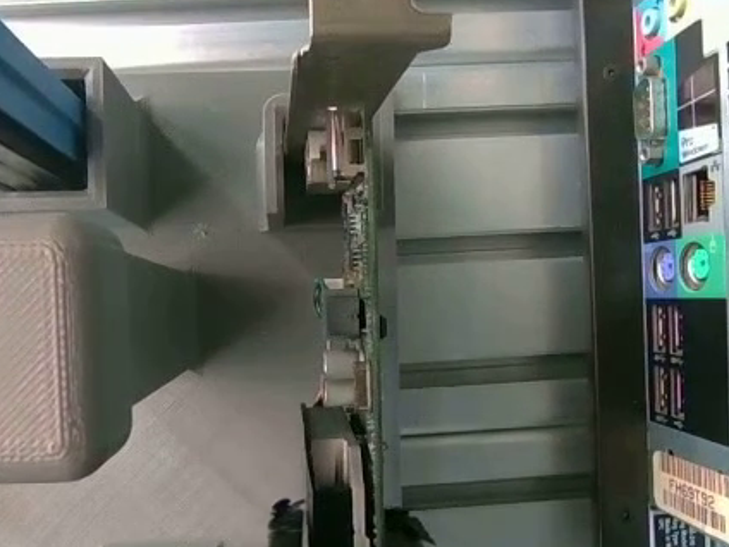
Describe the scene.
A circuit board with a metal bracket is seen edge-on in the middle, above a grey surface with grey holders on the left. To its right are metal slats in a frame, and a computer's rear port panel runs along the right edge. A dark gripper-like part is at the bottom, around the board.
camera to the spot at (535, 92) distance pls
[cm] Number only.
22.5
Which is more close to camera, the metal bracket at (356, 43) or the spot at (674, 191)?
metal bracket at (356, 43)
Next: depth of the spot at (449, 427) minus depth of the spot at (274, 138). [cm] Number only.
4.4
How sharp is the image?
Slightly soft and grainy.
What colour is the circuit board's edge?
The circuit board's edge is green.
Along the viewing direction, how far away is the spot at (310, 360) (cm)? Number only.
21.0
